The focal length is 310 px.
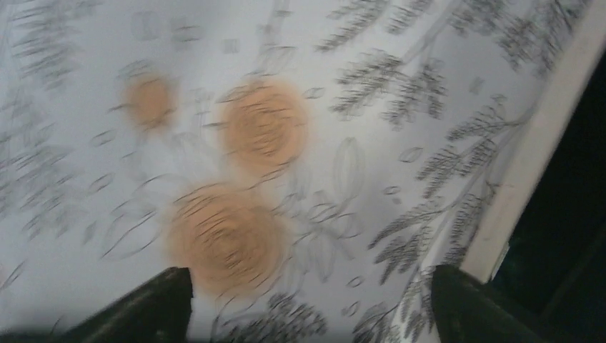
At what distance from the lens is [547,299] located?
0.105 metres

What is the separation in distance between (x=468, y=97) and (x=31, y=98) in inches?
5.65

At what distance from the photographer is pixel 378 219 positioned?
0.104 metres

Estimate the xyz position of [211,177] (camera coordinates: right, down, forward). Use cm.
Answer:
(-3.1, 0.2, 10.4)

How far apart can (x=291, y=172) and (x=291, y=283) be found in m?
0.039

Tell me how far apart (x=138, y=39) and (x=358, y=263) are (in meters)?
0.104

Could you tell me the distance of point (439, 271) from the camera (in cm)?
8.9

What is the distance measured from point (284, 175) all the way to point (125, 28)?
0.069 metres

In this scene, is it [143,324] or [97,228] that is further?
[97,228]

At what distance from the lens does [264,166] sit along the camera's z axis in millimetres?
103

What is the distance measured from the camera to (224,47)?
9.8 cm

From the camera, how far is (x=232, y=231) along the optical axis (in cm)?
10.7

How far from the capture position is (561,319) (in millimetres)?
106

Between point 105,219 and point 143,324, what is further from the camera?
point 105,219

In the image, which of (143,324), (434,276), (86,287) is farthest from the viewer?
(86,287)

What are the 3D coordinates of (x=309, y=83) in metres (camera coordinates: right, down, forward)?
(0.002, -0.028, 0.099)

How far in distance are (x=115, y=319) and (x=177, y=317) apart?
0.026 m

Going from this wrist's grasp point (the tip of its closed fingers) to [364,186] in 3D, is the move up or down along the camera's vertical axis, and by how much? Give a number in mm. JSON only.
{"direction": "up", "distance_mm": 29}

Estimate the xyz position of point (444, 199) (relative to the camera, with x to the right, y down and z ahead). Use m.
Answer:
(0.047, 0.010, 0.103)

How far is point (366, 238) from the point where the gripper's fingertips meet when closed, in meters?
0.025

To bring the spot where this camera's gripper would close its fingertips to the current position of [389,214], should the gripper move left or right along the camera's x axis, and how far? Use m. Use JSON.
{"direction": "right", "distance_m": 0.027}

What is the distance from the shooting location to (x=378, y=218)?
10.4cm

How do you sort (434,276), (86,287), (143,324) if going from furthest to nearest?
(86,287)
(434,276)
(143,324)

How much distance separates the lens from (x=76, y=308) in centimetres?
11.3

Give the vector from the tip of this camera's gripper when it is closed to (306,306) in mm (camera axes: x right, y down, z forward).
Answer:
(-1, 14, 15)

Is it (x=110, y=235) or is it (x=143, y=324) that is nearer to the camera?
(x=143, y=324)

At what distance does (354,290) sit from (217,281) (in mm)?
49
